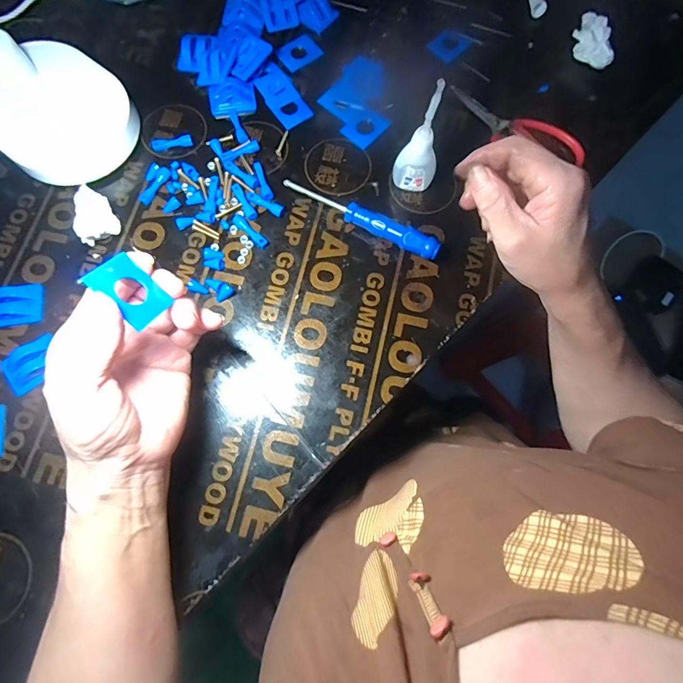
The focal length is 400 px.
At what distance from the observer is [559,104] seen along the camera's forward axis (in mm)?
405

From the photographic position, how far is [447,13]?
42.5cm

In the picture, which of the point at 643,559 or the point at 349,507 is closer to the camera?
the point at 643,559

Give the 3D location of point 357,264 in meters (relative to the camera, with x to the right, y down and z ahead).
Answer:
(0.014, -0.069, 0.355)

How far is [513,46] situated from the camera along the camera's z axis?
0.410 meters

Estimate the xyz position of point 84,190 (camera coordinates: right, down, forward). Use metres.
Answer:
(-0.216, -0.127, 0.334)

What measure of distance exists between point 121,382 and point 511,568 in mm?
249

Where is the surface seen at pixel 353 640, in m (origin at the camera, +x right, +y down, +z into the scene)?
(0.006, 0.163, 0.217)

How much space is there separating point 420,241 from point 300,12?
0.294 metres

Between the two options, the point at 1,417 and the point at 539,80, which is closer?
the point at 1,417

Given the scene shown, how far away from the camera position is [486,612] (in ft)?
0.621

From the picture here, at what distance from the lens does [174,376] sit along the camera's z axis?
0.274m

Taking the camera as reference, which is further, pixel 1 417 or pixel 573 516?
pixel 1 417

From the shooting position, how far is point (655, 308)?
2.189 ft

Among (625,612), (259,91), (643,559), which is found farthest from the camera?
(259,91)

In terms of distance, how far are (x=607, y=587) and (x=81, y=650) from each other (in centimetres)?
27.5

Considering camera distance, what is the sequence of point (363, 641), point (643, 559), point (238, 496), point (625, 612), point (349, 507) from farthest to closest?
point (349, 507) > point (238, 496) > point (363, 641) > point (643, 559) > point (625, 612)

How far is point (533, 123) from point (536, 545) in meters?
0.373

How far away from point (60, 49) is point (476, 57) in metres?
0.406

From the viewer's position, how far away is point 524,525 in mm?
225

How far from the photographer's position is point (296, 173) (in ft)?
1.225

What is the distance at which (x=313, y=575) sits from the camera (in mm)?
285

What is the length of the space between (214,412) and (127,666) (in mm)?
160
